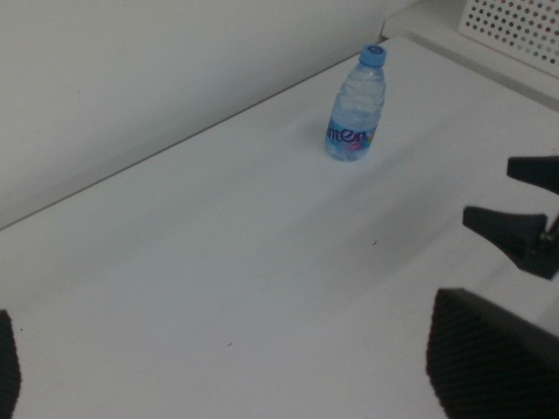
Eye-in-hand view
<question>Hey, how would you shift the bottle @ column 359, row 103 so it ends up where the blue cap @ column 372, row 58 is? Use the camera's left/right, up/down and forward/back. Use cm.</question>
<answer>right: 1.1cm, up: 5.2cm, back: 1.7cm</answer>
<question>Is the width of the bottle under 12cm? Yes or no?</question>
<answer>yes</answer>
